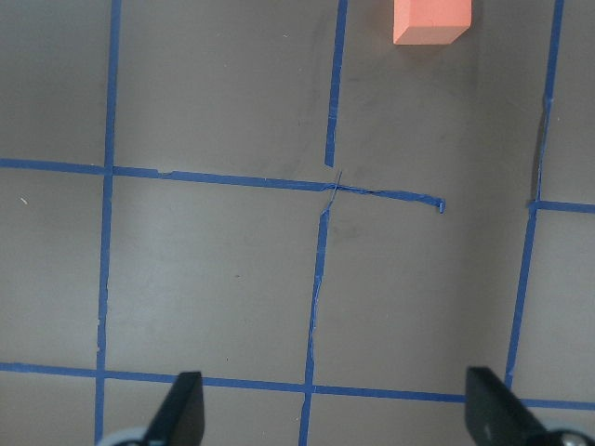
Suppose you drive the end effector forward by 50 centimeters. Would you still come up short of the orange block? Reply YES or NO.

NO.

what correction lines the end effector up with the orange block? horizontal and vertical
Answer in cm.

Right: 10.5 centimeters, up: 22.3 centimeters.

